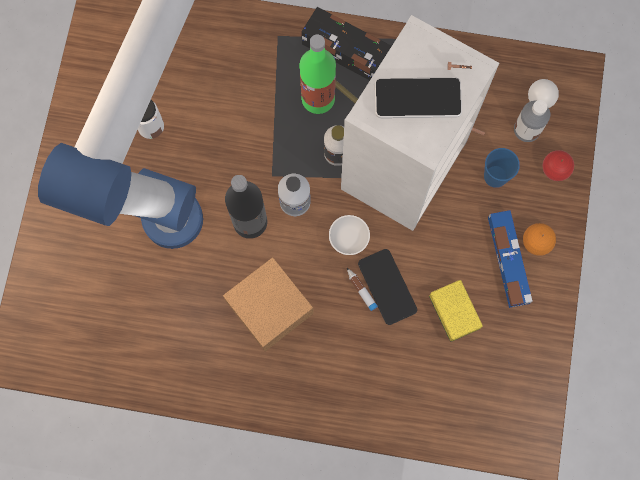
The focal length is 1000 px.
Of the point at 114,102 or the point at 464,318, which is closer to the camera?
the point at 114,102

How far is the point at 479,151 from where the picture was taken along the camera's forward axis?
7.368ft

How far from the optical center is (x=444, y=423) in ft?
6.906

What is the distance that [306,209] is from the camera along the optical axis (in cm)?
220.0

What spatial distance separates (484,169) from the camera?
219.7 cm

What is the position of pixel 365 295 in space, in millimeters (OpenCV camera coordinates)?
(98, 119, 2152)

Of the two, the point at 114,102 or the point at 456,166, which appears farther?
the point at 456,166

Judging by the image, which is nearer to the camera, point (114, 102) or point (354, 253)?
point (114, 102)

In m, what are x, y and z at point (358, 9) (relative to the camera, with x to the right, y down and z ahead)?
(0.123, -0.739, 3.212)

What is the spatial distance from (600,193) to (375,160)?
137.8 centimetres

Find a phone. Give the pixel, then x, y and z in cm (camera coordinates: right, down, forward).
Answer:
(387, 286), at (14.6, 10.1, 216.6)

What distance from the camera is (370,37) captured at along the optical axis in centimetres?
223.7

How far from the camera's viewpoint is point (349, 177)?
2107 mm

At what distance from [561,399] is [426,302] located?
1.144ft

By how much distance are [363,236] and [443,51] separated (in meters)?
0.511

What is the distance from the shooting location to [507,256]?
215.3 centimetres

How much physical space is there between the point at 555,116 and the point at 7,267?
1.695m

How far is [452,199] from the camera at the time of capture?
2.220 m
